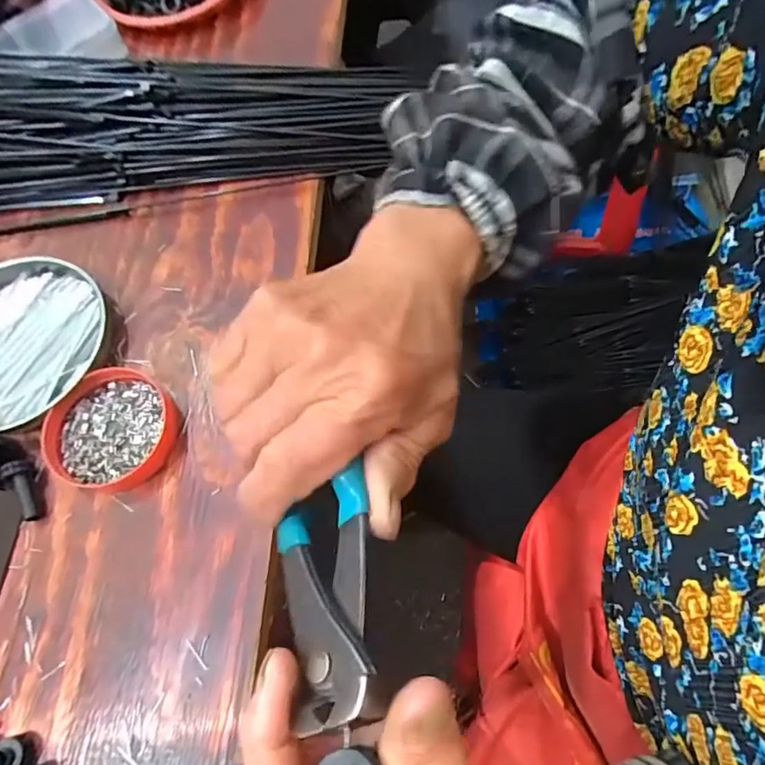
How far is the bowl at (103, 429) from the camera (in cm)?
32.5
